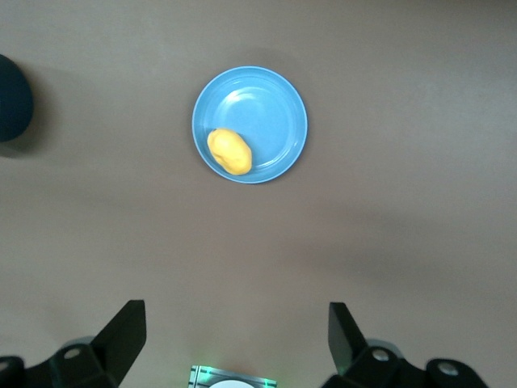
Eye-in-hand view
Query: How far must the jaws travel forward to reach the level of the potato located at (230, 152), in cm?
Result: 36.5 centimetres
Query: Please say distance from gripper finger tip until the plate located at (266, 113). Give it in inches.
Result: 17.4 inches
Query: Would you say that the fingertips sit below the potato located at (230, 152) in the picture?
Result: yes
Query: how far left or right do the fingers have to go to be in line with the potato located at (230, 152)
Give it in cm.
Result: 3.5 centimetres to the left
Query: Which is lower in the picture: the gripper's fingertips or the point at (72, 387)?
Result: the point at (72, 387)
